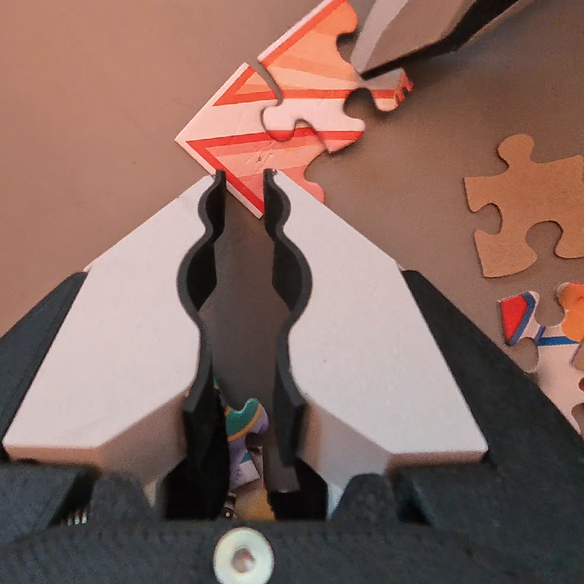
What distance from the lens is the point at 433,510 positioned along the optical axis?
63 millimetres

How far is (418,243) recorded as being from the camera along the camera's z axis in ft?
0.524

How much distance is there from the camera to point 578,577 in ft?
0.195

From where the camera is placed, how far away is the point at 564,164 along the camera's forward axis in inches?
6.27

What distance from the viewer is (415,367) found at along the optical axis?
3.13 inches

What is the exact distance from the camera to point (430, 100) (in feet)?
0.498

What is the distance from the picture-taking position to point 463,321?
0.289 ft

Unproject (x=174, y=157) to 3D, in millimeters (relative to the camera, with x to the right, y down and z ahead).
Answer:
(-38, -45, 146)

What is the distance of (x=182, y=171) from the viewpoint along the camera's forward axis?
0.147 meters

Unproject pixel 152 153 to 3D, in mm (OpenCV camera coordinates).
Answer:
(-46, -46, 145)

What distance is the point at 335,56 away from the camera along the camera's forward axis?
145 millimetres
